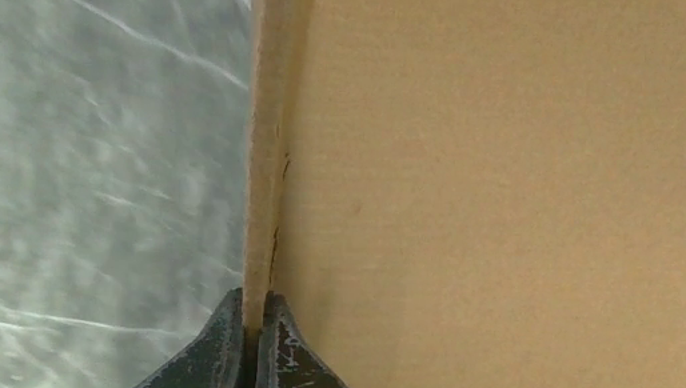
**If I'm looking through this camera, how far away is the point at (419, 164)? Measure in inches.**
7.0 inches.

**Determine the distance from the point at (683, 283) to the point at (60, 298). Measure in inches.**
10.6 inches.

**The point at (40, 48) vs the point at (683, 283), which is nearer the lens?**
The point at (683, 283).

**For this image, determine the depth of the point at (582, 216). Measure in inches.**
7.6 inches.

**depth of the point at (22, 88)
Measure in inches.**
10.6 inches.

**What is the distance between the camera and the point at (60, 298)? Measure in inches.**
10.9 inches.

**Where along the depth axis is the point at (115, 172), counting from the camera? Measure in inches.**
10.5 inches.

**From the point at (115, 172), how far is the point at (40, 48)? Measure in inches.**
2.7 inches.

